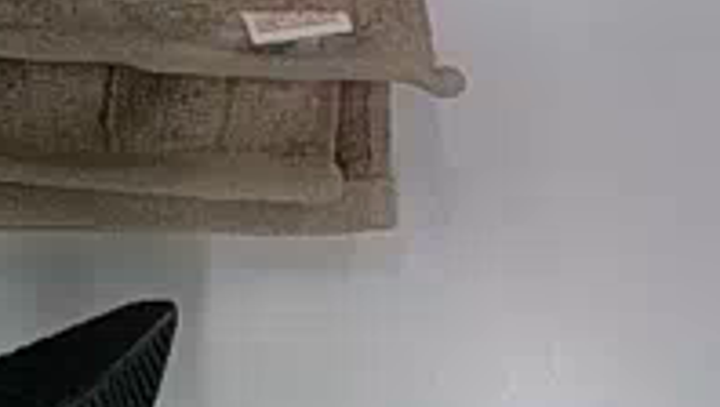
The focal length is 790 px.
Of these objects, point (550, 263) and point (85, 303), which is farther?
point (550, 263)

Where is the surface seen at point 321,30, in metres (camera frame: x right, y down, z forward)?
(-0.010, -0.050, 0.229)

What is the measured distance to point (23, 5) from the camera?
20.0 cm

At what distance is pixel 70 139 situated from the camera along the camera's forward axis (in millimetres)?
207

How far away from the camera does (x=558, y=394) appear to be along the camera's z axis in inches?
10.47

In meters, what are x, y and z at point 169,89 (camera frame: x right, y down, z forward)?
(-0.049, -0.031, 0.215)

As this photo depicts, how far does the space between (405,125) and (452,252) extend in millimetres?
44

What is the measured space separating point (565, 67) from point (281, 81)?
116 mm

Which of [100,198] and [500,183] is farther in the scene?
[500,183]

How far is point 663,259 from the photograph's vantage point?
29.2 centimetres

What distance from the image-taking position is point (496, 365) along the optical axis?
25.8 cm

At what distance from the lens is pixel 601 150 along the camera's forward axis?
28.7cm

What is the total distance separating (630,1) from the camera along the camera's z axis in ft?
0.99

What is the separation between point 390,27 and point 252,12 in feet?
0.14

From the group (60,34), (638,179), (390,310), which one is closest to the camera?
(60,34)

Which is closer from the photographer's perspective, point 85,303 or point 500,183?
point 85,303

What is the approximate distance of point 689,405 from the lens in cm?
28.7

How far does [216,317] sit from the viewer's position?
0.23 meters

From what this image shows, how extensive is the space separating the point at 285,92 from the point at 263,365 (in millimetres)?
77

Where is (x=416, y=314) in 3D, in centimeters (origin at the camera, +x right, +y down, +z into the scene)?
(1.8, 3.4, 25.0)

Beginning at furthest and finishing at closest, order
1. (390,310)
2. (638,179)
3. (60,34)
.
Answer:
(638,179) → (390,310) → (60,34)

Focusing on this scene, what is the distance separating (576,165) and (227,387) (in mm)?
142
